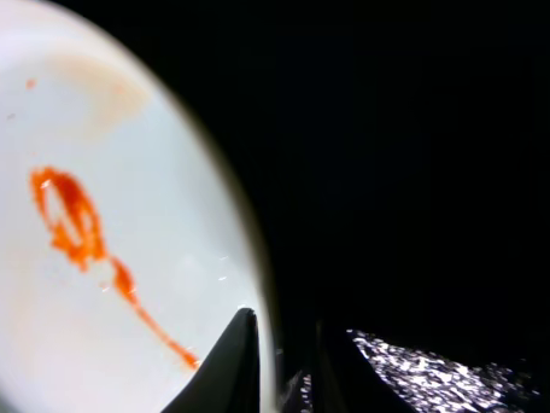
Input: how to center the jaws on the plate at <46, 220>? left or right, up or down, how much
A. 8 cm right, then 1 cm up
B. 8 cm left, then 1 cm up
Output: B
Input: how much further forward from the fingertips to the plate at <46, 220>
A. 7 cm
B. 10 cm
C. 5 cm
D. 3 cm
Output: C
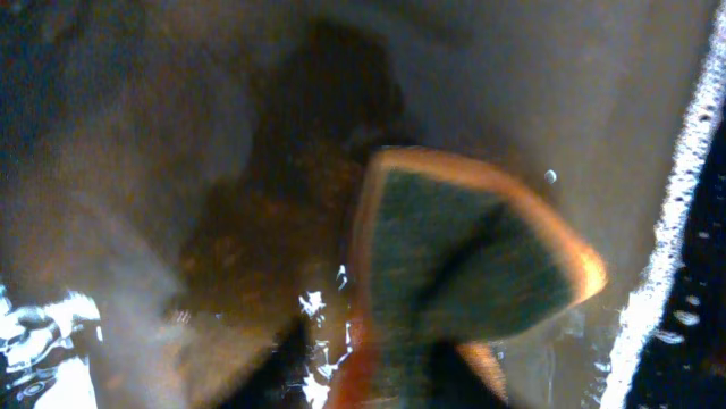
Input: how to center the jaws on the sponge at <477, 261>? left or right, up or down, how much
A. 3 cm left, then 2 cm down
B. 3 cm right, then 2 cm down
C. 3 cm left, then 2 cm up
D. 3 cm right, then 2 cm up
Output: D
